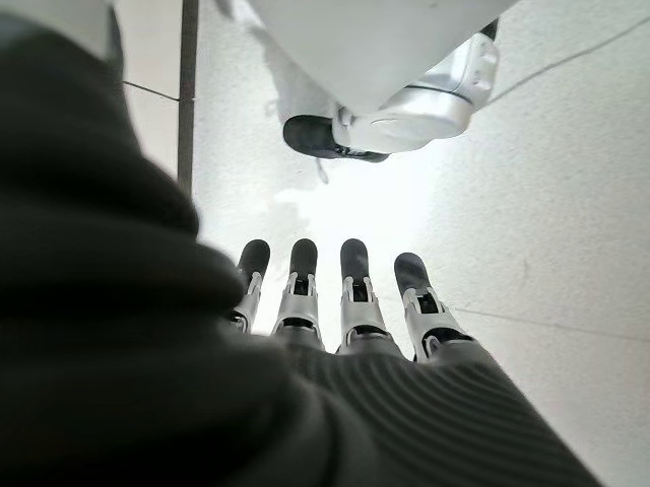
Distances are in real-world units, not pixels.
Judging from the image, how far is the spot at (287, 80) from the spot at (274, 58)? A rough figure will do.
around 36 mm
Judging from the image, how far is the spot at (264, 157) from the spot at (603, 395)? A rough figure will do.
around 804 mm
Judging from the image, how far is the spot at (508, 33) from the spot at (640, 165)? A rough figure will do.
around 311 mm
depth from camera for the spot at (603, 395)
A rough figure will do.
around 581 mm
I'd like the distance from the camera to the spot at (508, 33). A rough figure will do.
around 427 mm
